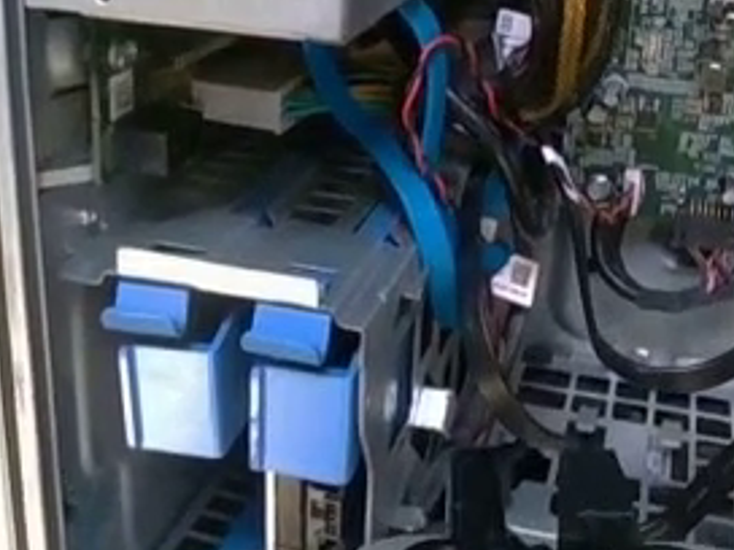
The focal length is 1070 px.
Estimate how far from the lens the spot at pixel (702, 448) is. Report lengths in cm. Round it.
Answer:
33 cm.
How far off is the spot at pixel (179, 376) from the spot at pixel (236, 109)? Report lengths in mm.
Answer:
67 mm.
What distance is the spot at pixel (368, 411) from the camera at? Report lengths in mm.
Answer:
228 mm.
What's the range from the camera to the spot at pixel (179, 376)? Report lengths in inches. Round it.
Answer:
9 in.
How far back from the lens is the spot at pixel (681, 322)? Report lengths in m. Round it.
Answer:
0.35 m.
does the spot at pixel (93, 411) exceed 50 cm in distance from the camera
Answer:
No.
